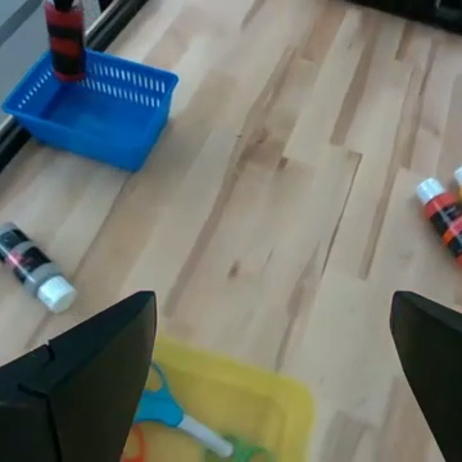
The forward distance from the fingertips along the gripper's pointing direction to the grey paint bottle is 10 inches.
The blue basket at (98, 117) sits 18 inches from the gripper's fingertips.
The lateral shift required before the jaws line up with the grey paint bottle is 9 inches left.
